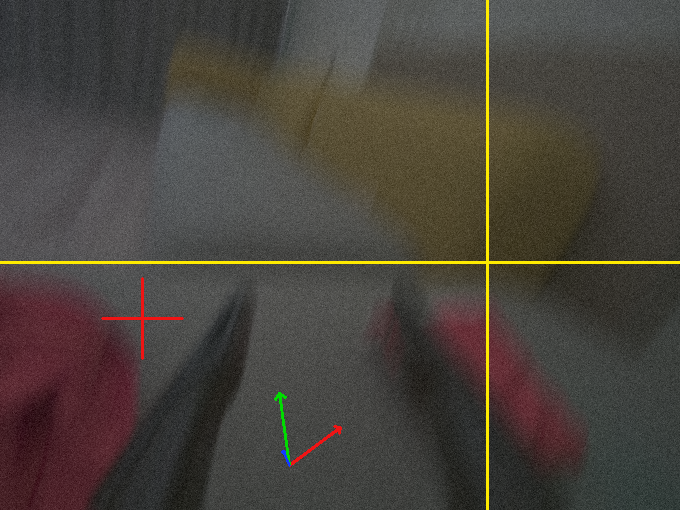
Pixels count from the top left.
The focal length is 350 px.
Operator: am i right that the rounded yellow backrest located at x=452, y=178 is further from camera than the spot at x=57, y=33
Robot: nope
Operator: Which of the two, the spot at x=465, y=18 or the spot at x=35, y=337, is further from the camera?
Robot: the spot at x=465, y=18
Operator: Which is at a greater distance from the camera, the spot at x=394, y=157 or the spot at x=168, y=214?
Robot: The spot at x=394, y=157.
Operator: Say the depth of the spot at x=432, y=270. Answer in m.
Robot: Depth: 0.841 m.
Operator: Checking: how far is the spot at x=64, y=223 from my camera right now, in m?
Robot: Depth: 1.071 m.
